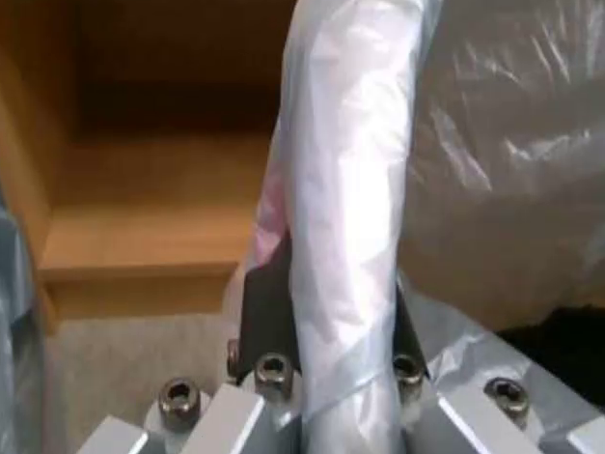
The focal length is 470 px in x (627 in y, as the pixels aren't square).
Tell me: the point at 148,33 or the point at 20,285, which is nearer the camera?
the point at 20,285
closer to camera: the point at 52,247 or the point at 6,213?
the point at 6,213
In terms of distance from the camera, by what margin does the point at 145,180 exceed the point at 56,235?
7.2 cm
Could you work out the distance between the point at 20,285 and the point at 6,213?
4.8 cm
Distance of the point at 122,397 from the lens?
44.2 cm
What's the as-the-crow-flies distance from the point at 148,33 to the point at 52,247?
29.0 cm
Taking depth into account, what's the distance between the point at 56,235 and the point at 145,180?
11.0 cm
